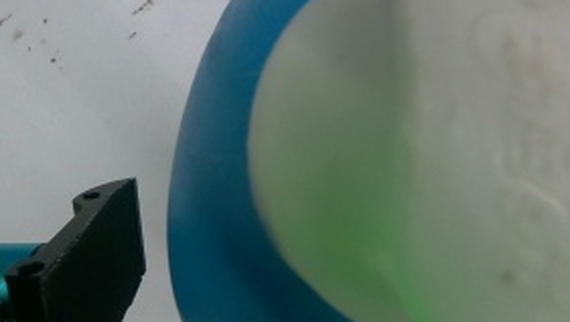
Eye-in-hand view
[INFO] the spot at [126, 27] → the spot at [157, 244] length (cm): 11.2
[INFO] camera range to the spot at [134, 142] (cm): 21.6
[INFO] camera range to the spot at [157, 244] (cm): 21.1
